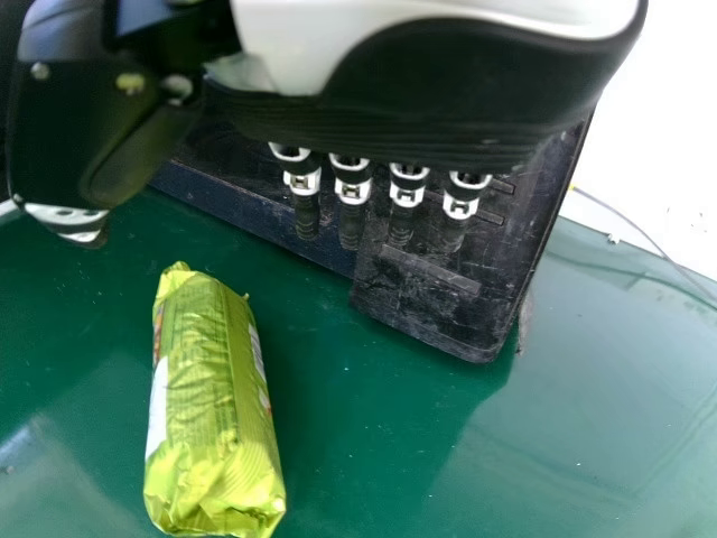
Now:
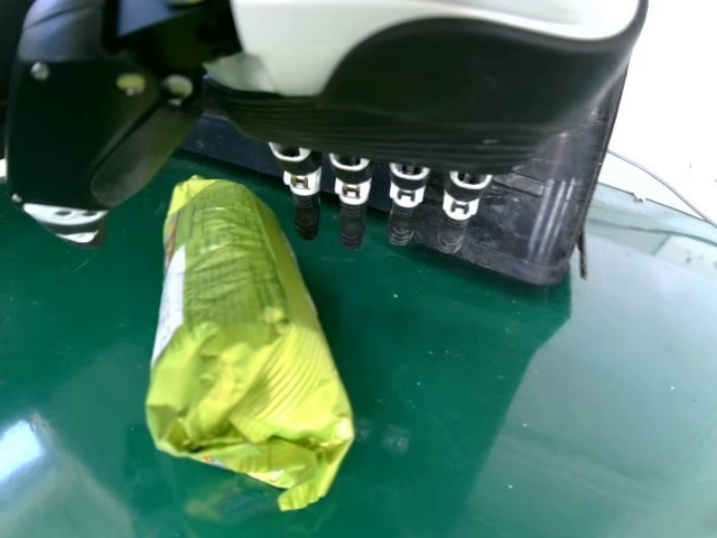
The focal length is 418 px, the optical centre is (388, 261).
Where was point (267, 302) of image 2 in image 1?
[223, 425]
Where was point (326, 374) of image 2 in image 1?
[266, 471]
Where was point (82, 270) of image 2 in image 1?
[86, 334]
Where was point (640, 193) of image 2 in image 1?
[614, 235]
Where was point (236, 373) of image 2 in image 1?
[201, 481]
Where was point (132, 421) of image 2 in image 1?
[133, 478]
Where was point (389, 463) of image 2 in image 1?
[317, 521]
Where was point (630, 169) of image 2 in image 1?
[604, 213]
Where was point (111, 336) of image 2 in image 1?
[113, 403]
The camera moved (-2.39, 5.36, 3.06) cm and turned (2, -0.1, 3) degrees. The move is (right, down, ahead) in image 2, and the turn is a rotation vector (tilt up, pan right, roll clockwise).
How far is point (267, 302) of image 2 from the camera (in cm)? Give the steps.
Match in image 1: (223, 425)
Lens distortion: too large to triangulate
Depth by eye ≈ 9.7 cm
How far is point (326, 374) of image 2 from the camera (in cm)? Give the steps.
Match in image 1: (266, 471)
Lens distortion: too large to triangulate
Depth by eye ≈ 10.0 cm
